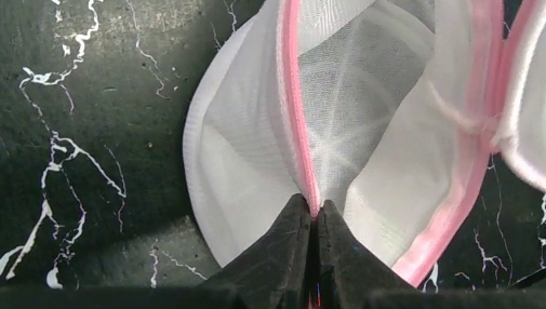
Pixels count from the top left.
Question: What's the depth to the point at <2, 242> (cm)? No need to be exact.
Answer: 21 centimeters from the camera.

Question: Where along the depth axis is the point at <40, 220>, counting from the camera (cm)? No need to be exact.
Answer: About 22 centimeters from the camera.

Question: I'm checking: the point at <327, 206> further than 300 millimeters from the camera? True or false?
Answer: False.

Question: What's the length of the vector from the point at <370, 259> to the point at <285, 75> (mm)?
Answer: Around 63 millimeters.

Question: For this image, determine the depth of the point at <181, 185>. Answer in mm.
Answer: Depth: 234 millimeters.

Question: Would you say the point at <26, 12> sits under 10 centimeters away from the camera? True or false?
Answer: False.

